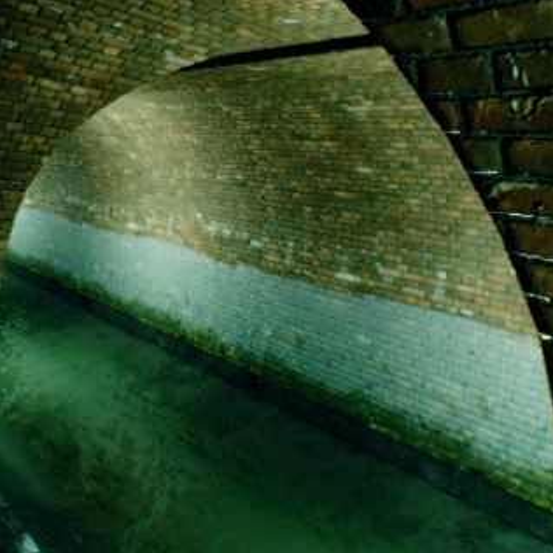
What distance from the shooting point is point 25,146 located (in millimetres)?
4384

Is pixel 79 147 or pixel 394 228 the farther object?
pixel 79 147

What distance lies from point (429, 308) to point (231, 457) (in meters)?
3.05

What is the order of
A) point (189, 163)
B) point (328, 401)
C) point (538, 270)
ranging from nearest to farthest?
point (538, 270)
point (328, 401)
point (189, 163)

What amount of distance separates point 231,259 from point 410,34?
8.05m

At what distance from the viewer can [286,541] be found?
20.7ft

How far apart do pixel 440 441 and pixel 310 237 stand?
114 inches

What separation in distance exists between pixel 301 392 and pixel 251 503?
1.95 metres

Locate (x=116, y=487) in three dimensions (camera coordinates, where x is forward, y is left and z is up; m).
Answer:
(6.56, 1.86, -2.37)

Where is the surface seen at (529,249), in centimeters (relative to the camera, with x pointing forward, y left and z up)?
(135, -53, 7)

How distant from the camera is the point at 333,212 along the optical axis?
306 inches

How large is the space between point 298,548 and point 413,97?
468cm

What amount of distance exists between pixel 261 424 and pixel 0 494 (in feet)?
12.7

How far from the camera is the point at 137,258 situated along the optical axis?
10.9 meters

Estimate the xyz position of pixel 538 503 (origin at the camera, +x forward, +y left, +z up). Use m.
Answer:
(6.62, -2.50, -2.18)

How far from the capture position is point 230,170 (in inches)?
342

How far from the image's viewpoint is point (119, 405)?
8.72 m

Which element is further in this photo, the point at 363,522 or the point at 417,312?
the point at 417,312

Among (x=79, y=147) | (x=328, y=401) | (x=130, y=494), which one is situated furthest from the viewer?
(x=79, y=147)

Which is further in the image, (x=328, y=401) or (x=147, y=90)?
(x=328, y=401)

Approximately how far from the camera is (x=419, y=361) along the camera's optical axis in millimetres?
7302

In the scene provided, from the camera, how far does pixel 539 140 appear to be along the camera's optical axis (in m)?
1.22

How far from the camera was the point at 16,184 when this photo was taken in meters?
4.54
